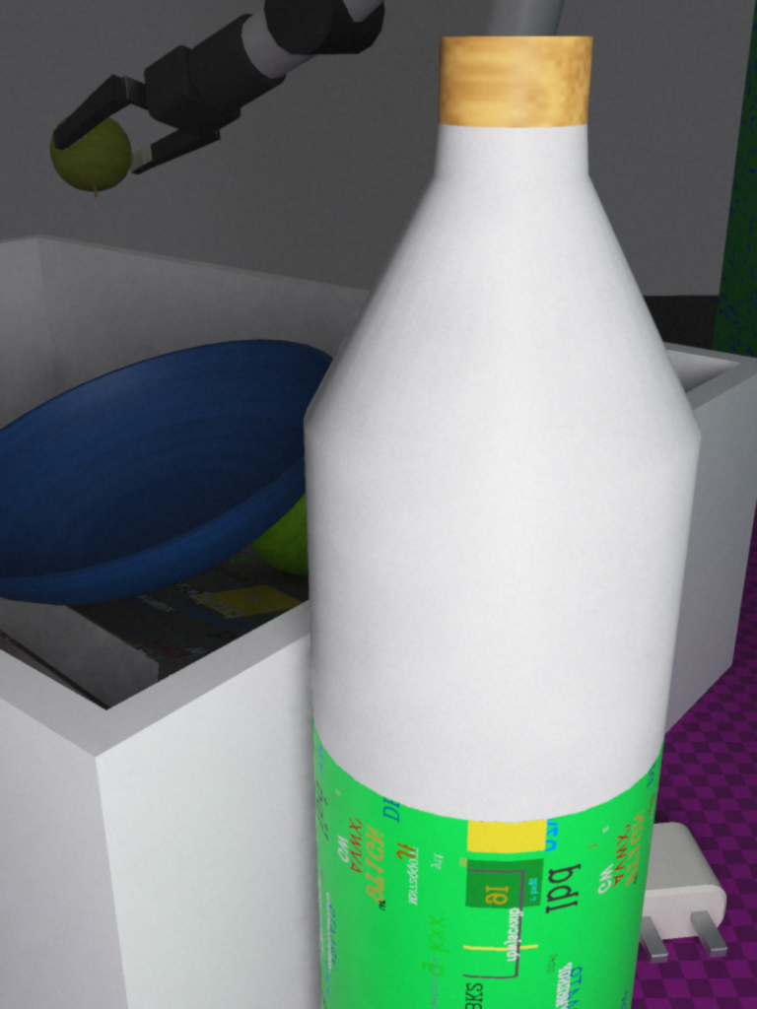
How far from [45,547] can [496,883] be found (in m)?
0.293

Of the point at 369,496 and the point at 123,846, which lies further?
the point at 123,846

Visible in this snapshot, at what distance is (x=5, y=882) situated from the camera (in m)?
0.286

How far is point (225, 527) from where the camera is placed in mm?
377

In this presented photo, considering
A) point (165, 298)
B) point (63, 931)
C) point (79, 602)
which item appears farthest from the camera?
point (165, 298)

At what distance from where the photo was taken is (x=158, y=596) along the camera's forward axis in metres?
0.457

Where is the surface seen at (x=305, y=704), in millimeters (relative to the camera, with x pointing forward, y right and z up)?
(287, -20, -53)

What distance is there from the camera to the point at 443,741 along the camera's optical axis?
226mm

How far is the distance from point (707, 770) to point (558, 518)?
340mm

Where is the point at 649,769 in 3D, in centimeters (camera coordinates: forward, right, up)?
(24.8, 6.3, -6.1)

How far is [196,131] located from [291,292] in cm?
37.1

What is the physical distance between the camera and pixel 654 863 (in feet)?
1.335

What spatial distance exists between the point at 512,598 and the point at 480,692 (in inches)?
0.89

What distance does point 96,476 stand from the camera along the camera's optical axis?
506 mm

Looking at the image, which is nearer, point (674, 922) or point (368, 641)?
point (368, 641)

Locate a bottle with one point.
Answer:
(495, 571)

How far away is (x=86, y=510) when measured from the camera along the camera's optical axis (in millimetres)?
491

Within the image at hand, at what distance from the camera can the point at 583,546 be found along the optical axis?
208 millimetres
